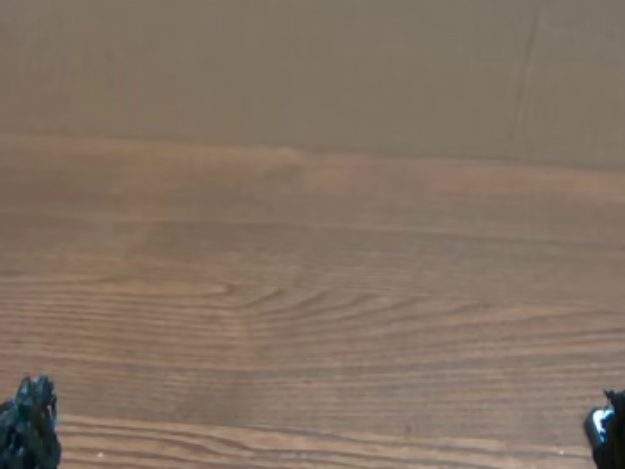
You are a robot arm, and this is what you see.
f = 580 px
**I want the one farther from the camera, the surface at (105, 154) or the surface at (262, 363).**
surface at (105, 154)

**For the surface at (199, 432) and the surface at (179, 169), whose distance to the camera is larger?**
surface at (179, 169)

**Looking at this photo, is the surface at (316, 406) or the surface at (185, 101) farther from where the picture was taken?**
surface at (185, 101)

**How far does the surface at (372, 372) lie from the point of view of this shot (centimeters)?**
34.0

